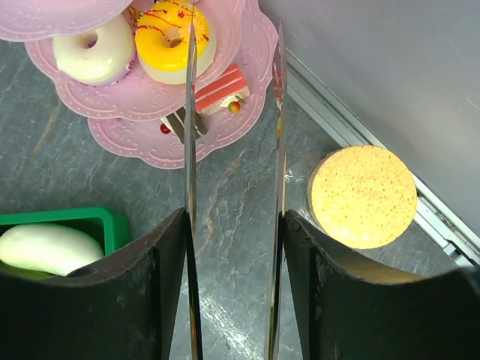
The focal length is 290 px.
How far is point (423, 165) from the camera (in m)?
0.338
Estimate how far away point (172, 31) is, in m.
0.238
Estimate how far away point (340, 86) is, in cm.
34.9
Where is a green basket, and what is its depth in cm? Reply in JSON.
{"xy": [107, 226], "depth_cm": 31.5}
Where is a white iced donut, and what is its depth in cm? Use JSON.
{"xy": [97, 56], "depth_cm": 24.0}
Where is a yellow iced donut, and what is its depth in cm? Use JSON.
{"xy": [162, 35], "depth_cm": 23.9}
